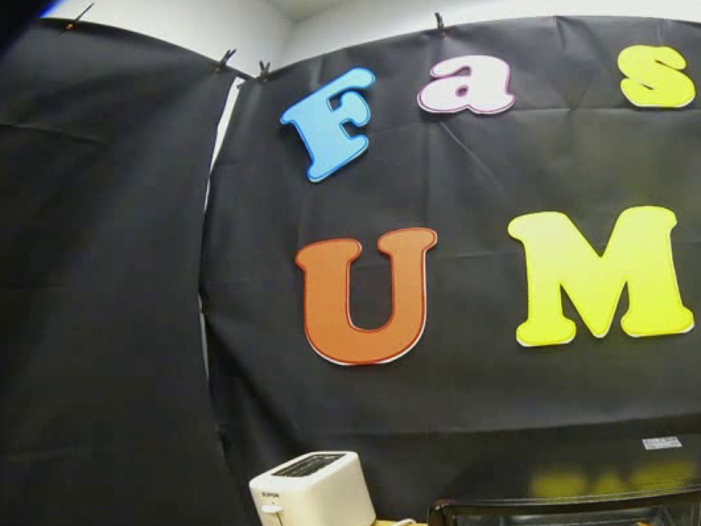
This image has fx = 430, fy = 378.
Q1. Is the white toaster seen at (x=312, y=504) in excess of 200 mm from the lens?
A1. Yes.

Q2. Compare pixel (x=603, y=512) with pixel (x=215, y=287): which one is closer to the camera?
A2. It's pixel (x=603, y=512).

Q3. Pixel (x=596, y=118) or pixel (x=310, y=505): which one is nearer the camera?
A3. Pretty sure it's pixel (x=310, y=505).

